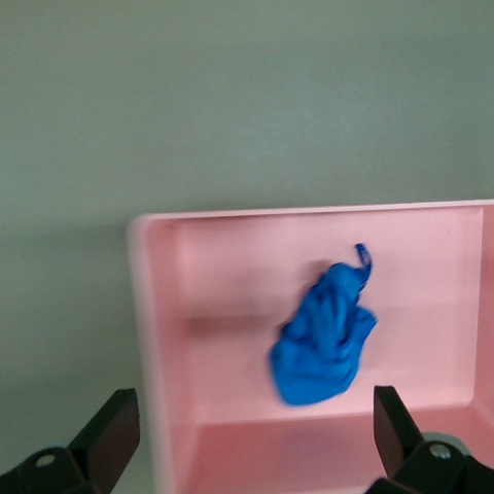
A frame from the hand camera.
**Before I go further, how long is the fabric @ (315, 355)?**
Approx. 17.2 cm.

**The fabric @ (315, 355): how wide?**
Approx. 7.1 cm.

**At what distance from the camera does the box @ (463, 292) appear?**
Approx. 40.1 cm.

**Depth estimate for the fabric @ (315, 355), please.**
Approx. 37.9 cm.

